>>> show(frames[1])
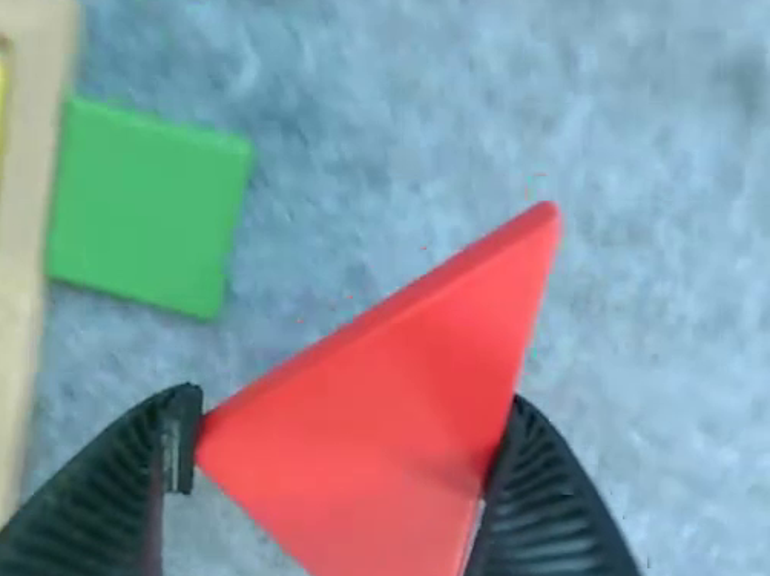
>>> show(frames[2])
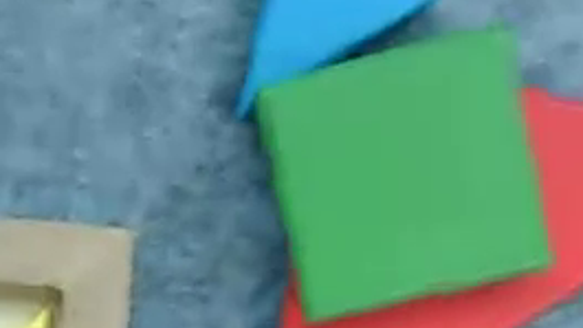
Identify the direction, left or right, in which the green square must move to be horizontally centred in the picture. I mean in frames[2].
Left.
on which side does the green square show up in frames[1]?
Left.
